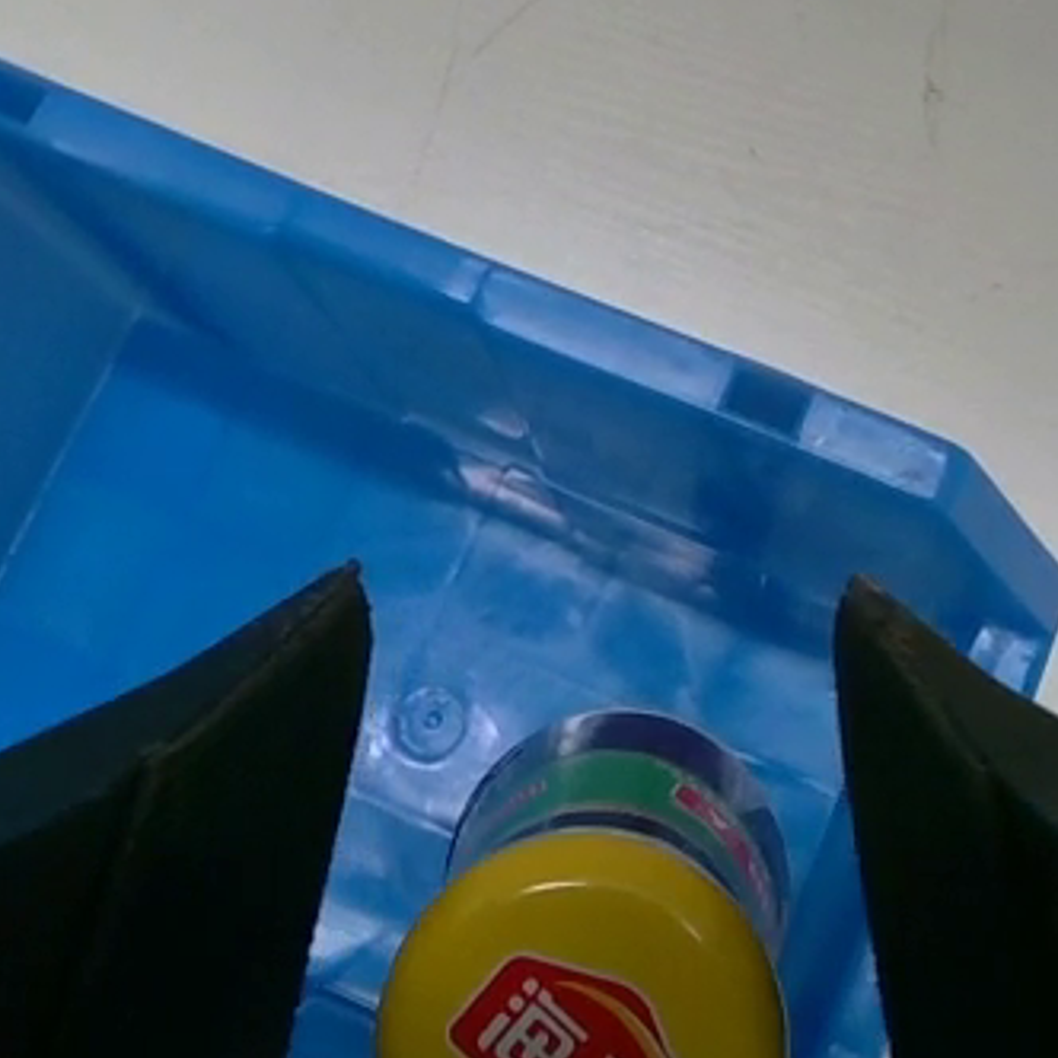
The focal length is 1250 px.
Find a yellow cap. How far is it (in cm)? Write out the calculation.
Position in the image: (581, 1011)
Opposite edges: (377, 1019), (782, 1019)
Span in the image = 782 - 377 = 405 px
Actual span ≈ 3.2 cm
Depth = focal length × actual span / span in the image = 1250 × 3.2 / 405 = 9.9 cm
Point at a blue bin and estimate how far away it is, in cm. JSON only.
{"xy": [17, 374], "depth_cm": 27.4}
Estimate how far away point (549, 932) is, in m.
0.10
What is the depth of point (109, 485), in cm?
30.3
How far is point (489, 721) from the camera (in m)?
0.29
